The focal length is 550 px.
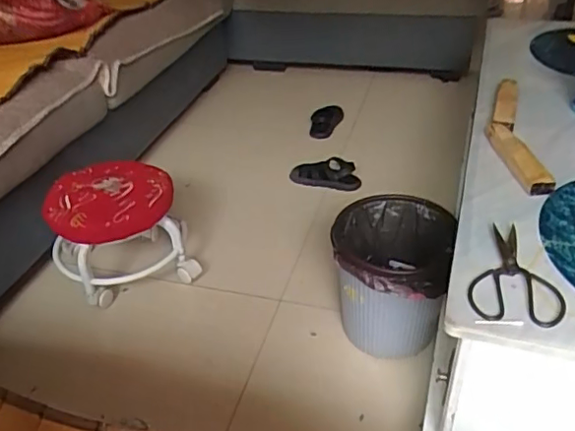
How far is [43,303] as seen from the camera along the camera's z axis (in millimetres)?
1302

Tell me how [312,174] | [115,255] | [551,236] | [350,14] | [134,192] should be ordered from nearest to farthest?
1. [551,236]
2. [134,192]
3. [115,255]
4. [312,174]
5. [350,14]

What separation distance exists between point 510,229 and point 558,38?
0.901 m

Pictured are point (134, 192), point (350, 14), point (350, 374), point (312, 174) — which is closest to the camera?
point (350, 374)

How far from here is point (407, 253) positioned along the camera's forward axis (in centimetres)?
119.7

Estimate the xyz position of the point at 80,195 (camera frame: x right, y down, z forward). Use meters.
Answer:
(-0.468, -0.046, 1.244)

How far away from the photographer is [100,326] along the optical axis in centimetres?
126.6

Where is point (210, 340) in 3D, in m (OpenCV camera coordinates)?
(-0.171, 0.278, 1.219)

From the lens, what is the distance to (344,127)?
2.023 m

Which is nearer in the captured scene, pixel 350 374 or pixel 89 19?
pixel 350 374

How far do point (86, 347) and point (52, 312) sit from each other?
0.139 m

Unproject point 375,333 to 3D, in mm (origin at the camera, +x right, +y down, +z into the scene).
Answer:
(180, 240, 1122)

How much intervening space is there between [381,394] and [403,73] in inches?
59.54

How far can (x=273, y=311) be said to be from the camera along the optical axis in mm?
1259

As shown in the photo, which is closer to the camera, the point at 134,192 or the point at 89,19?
the point at 134,192

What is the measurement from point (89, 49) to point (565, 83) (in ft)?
3.940

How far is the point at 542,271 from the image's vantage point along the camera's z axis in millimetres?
756

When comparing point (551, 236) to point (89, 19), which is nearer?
point (551, 236)

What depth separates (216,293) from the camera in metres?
1.335

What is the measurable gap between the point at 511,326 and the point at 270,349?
0.615 meters

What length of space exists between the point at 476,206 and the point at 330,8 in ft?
4.573

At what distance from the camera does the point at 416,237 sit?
45.97 inches

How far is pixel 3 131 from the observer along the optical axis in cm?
114.3
